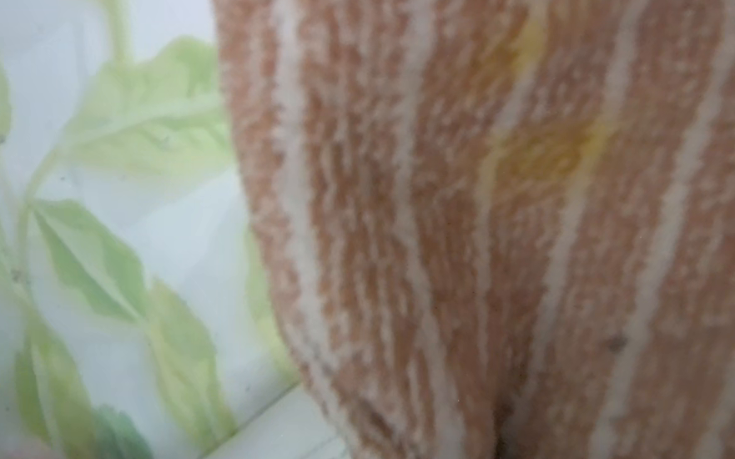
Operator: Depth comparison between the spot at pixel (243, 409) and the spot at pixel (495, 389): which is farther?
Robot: The spot at pixel (243, 409) is further away.
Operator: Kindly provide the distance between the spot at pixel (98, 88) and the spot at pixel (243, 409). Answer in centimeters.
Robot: About 7.6 cm, straight-line.
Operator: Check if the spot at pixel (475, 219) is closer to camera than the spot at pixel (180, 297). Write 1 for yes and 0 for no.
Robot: 1
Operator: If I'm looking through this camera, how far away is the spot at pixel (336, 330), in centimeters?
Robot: Close to 8.9 cm.
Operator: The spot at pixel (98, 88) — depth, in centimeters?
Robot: About 13.2 cm from the camera.
